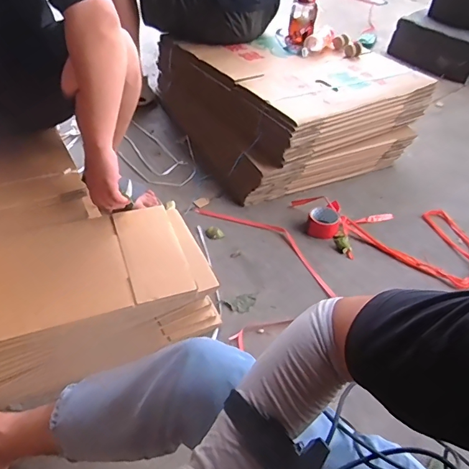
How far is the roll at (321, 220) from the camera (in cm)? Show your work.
Endpoints: (306, 222), (340, 222)
Actual span ≈ 9.2 cm
Apparent span = 340 − 306 = 34 px
Focal length ≈ 420 px
Distance = focal length × actual span / apparent span = 420 × 9.2 / 34 = 113.6 cm
